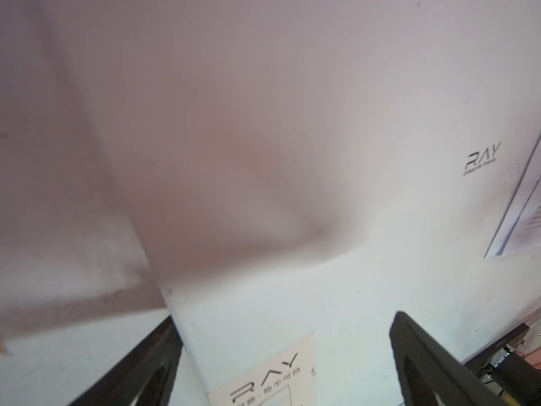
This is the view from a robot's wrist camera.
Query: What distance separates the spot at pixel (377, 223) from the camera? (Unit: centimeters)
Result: 12.0 centimeters
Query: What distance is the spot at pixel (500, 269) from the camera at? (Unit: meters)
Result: 0.245 meters
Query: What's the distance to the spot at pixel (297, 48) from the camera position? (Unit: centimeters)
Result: 7.2 centimeters
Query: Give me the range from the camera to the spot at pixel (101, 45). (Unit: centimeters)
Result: 6.2 centimeters
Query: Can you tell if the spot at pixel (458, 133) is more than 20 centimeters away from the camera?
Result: no
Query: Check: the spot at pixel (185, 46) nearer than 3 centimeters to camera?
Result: no
